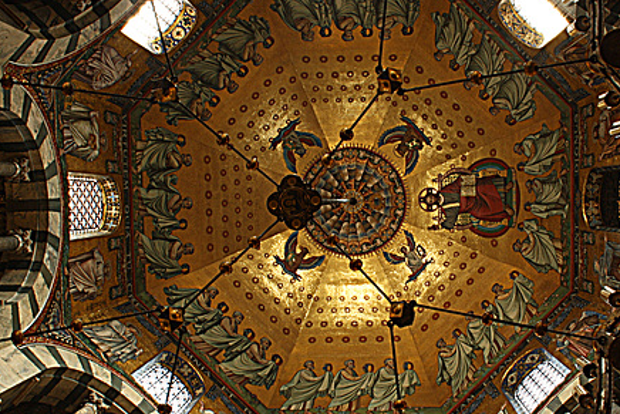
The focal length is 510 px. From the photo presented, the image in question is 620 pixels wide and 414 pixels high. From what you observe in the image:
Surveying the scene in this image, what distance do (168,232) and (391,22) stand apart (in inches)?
291

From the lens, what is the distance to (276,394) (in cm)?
1291

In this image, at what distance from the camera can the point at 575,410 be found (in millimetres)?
9517

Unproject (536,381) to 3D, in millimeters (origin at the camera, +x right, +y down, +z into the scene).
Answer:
(5032, 3882, 10753)

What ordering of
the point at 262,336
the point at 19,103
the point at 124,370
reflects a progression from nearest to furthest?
the point at 19,103 < the point at 124,370 < the point at 262,336

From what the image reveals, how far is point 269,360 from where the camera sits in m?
13.2

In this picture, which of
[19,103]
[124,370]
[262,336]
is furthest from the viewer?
[262,336]

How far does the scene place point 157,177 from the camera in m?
12.8

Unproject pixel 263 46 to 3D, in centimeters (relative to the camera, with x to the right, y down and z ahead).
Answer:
(-107, -384, 1255)

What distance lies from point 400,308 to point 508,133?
6.68 m

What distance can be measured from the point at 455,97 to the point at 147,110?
295 inches

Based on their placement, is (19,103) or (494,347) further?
(494,347)

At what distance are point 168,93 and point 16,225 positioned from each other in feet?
13.4

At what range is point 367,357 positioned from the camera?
13.3 metres

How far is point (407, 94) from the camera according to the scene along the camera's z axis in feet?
42.9

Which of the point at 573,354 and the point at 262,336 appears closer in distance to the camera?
the point at 573,354

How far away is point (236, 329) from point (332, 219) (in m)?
3.94

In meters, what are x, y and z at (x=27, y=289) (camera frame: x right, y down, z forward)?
(-5.10, 1.52, 9.71)

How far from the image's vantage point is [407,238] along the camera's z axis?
1373cm

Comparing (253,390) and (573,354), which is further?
(253,390)

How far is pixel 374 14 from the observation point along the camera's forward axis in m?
11.9

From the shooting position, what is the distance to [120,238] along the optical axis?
1232 cm

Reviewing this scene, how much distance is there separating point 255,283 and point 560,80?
29.4 feet
